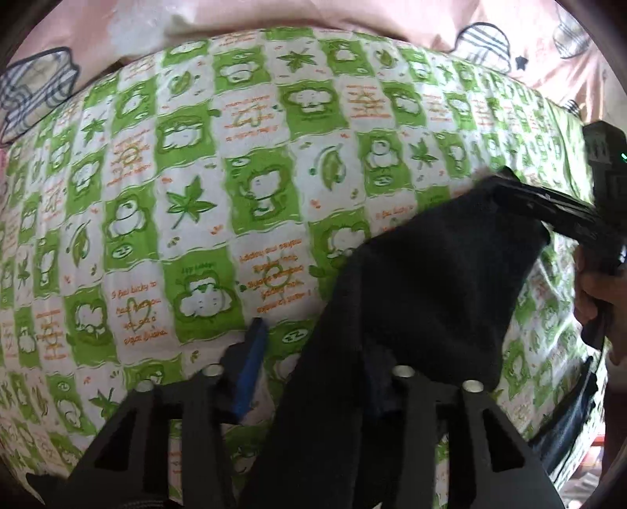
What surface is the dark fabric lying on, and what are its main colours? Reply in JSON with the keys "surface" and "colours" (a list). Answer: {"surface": "patterned sheet", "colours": ["green", "white"]}
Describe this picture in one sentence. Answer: Black grippers are working with a piece of black fabric on a green and white sheet printed with cartoon animals and leaves, with a hand holding the gripper on the right.
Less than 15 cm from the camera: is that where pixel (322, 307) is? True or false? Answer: true
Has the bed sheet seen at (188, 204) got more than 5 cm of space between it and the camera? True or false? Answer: true
